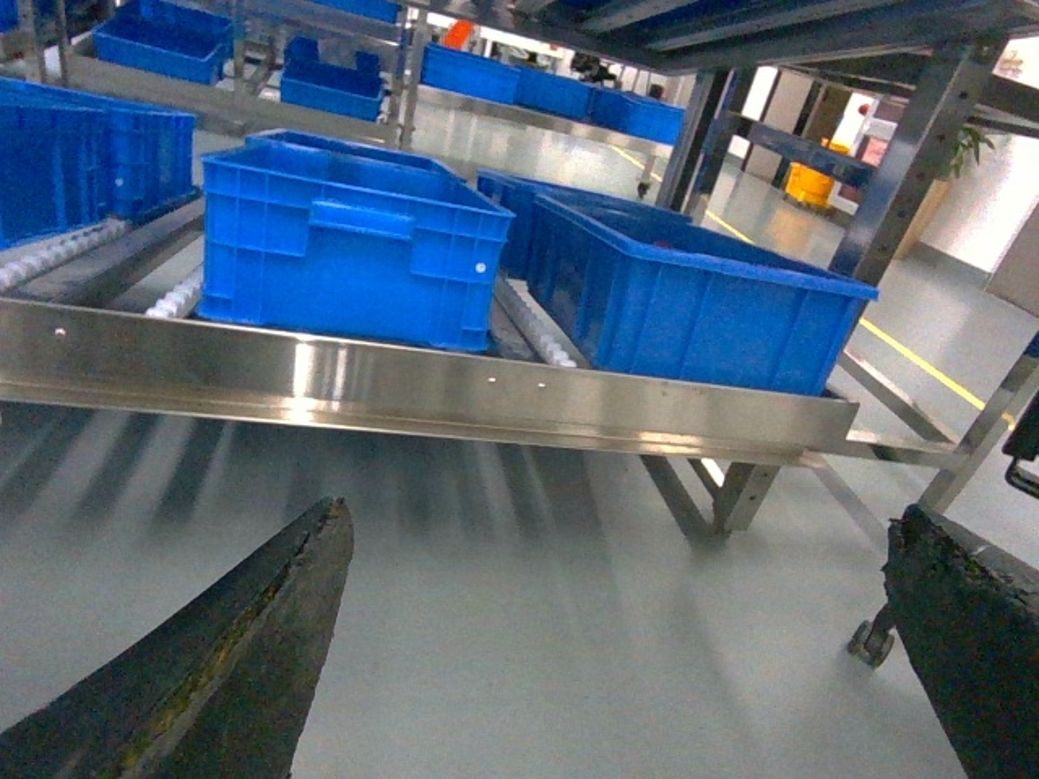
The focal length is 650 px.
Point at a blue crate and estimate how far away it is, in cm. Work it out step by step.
Location: (341, 244)
Endpoints: (207, 227), (497, 261)
Apparent size = sqrt((497 - 207)**2 + (261 - 227)**2) = 292 px
True size ~ 28.0 cm
Distance from the camera = focal length * true size / apparent size = 650 * 28.0 / 292 = 62.3 cm
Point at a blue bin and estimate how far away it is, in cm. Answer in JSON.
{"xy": [513, 193], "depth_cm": 110.6}
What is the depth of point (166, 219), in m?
1.075
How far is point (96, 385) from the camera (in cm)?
59.5
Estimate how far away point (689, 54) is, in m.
1.301
